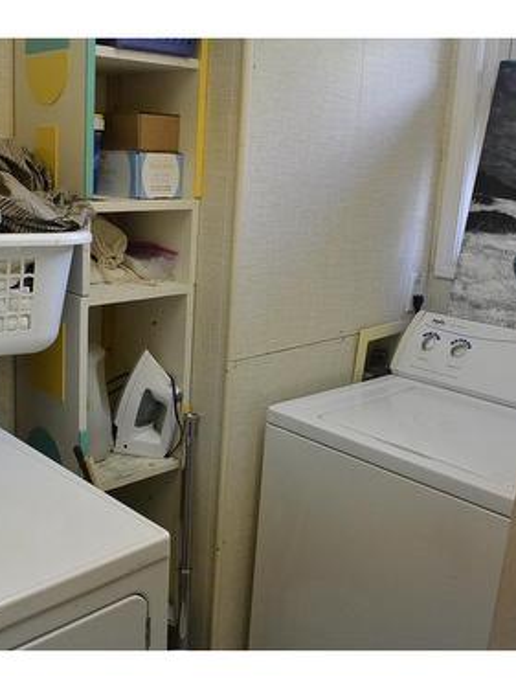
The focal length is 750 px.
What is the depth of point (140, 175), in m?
1.753
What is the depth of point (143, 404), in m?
1.904
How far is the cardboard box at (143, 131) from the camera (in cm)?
176.4
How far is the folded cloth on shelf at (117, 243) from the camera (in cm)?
183.7
